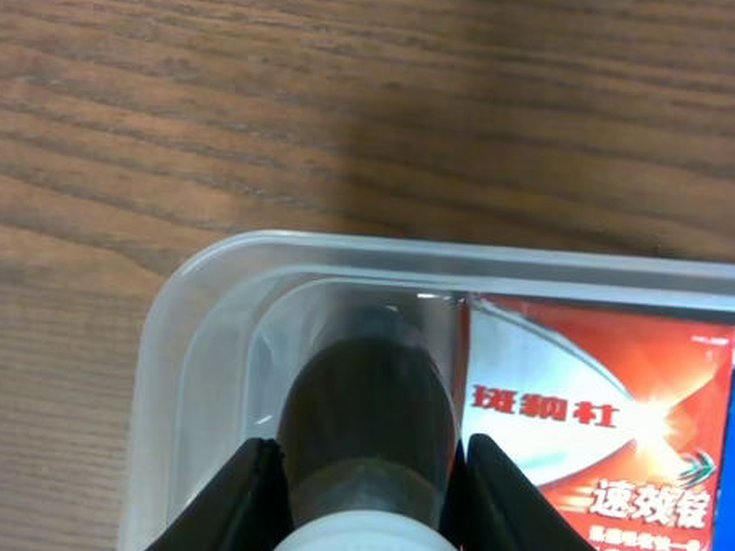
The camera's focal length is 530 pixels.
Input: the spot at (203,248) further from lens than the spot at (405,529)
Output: Yes.
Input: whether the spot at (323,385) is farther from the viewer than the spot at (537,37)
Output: No.
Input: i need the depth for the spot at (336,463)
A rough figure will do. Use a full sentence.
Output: The spot at (336,463) appears at a camera distance of 8 cm.
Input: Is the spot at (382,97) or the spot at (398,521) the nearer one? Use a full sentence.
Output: Comparing the spot at (382,97) and the spot at (398,521), the smaller distance from the camera belongs to the spot at (398,521).
